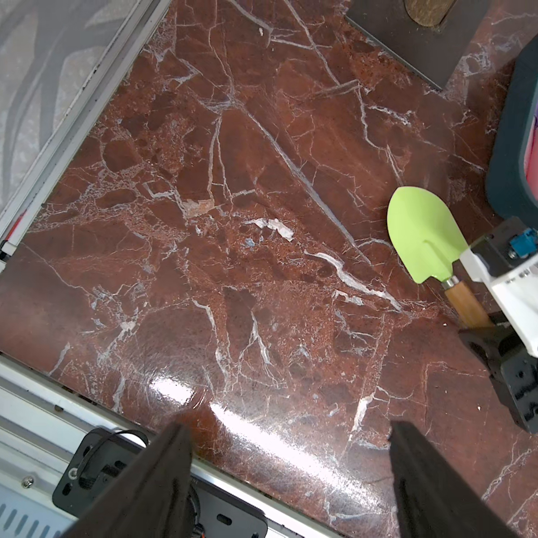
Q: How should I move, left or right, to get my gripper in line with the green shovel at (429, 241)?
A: right
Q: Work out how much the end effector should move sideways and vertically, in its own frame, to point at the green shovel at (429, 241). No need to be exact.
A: right 16 cm, down 4 cm
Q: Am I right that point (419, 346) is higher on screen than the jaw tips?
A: yes
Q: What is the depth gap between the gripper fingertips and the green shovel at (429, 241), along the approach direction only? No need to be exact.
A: 25 cm
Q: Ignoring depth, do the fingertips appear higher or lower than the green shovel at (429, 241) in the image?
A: lower
